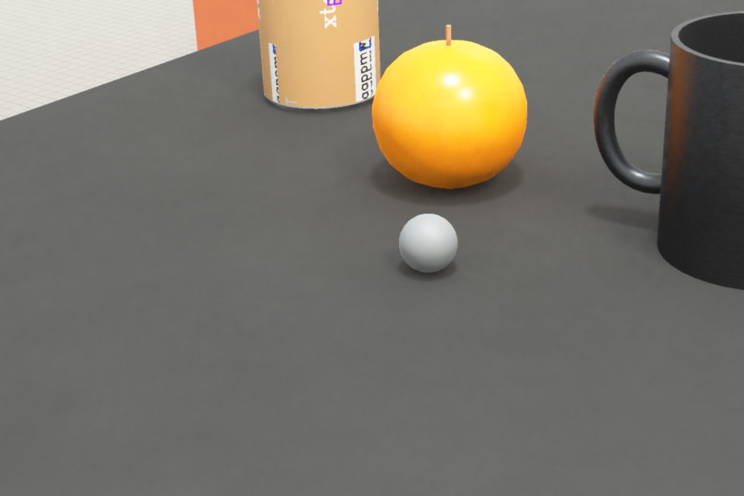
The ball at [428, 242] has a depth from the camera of 562 mm.
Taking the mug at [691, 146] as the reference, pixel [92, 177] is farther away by 153 mm.
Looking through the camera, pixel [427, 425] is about 467 mm away.
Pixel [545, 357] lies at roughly 507 mm from the camera.
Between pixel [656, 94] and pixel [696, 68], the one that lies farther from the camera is pixel [656, 94].
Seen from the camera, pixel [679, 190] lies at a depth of 558 mm.
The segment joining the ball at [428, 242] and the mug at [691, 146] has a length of 121 mm.
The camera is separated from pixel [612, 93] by 590 mm.
